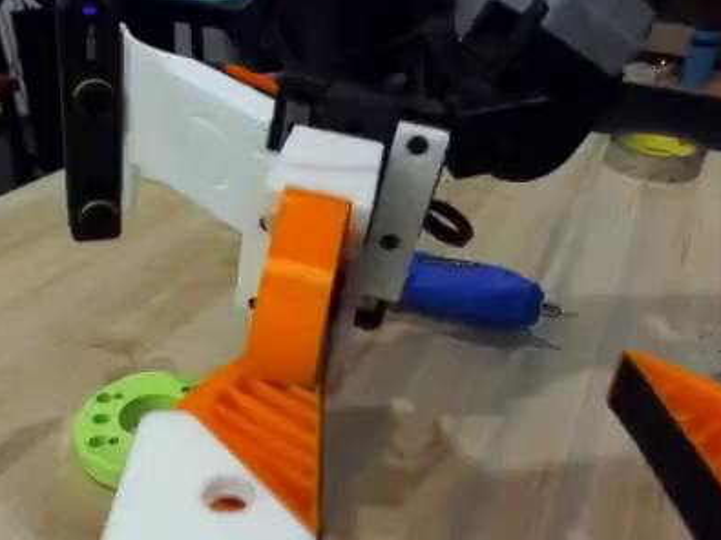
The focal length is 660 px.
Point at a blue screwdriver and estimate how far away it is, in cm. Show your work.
Pixel: (473, 290)
Edges: (467, 324), (478, 263)
Apparent span = √((478 − 467)² + (324 − 263)²) = 62 px
Physical span ≈ 4.6 cm
Depth = focal length × physical span ÷ apparent span = 660 × 4.6 ÷ 62 = 49.0 cm
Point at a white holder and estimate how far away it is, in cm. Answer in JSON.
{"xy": [179, 522], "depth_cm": 14.0}
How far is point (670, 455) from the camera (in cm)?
16.8
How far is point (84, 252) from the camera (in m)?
0.601
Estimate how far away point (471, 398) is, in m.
0.437
